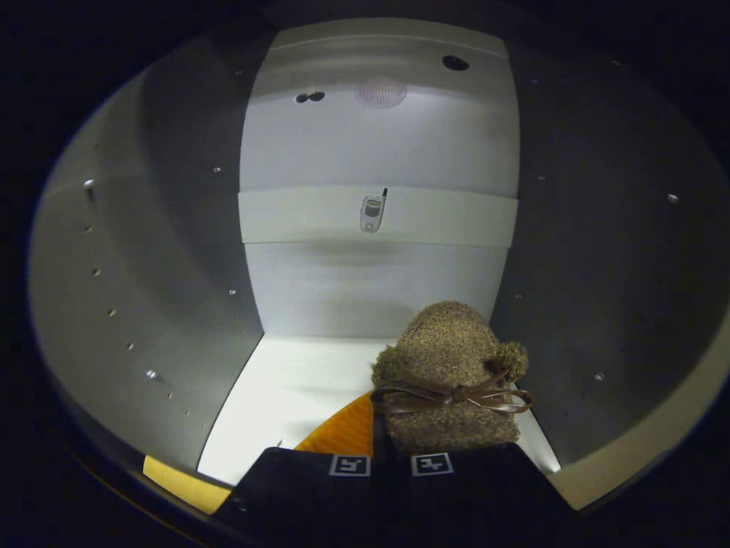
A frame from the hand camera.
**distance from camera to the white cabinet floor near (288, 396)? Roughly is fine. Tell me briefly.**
Maybe 24 centimeters.

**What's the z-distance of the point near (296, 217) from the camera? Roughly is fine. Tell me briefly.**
Its depth is about 29 centimeters.

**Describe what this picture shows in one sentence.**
A wide-angle view looks into a cabinet-like space with grey side walls and a white back, with a fuzzy brown item tied with a dark bow and something orange near the gripper, and a small picture of a mobile phone on the back.

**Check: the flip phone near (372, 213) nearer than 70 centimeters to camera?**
Yes.

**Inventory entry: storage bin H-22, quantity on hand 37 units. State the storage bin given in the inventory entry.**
Bin H-22

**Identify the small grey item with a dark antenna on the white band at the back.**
It is a mobile phone, or a flat picture of one.

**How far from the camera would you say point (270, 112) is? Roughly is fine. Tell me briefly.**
23 centimeters.

